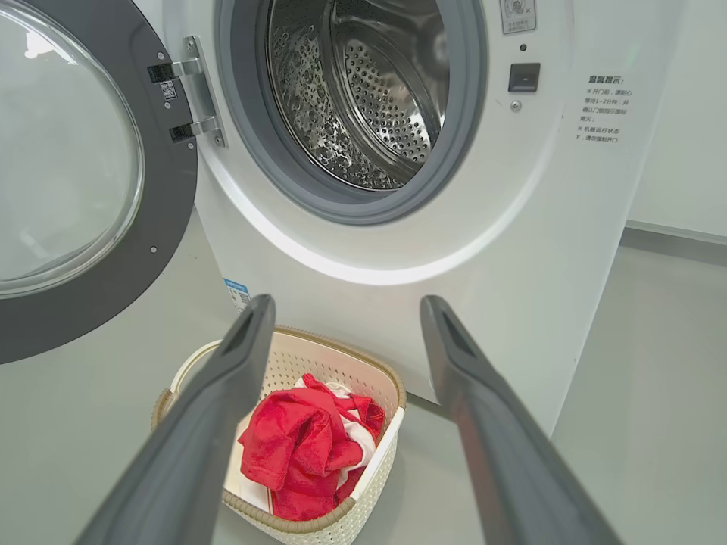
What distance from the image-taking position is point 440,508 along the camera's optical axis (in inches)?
18.73

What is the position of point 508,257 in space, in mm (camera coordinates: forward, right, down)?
(390, 146, -14)

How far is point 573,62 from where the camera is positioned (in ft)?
0.952

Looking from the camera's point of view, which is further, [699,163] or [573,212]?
[699,163]

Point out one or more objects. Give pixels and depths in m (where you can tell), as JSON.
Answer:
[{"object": "grey gasket", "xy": [466, 136], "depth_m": 0.371}, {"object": "steel drum", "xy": [370, 82]}]

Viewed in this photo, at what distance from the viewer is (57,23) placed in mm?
355

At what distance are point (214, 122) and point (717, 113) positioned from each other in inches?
35.41

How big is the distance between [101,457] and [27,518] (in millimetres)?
125

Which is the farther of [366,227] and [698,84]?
[698,84]

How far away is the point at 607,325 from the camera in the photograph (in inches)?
29.09

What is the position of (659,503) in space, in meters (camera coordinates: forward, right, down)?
(0.462, 0.381, 0.297)

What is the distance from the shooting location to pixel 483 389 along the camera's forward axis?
8.3 cm

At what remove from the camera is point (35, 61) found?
330mm

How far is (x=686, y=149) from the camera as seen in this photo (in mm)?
776

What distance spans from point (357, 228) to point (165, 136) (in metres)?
0.279

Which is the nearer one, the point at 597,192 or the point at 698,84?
the point at 597,192

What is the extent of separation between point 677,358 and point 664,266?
0.312 metres

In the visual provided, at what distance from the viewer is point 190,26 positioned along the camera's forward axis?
0.467 meters
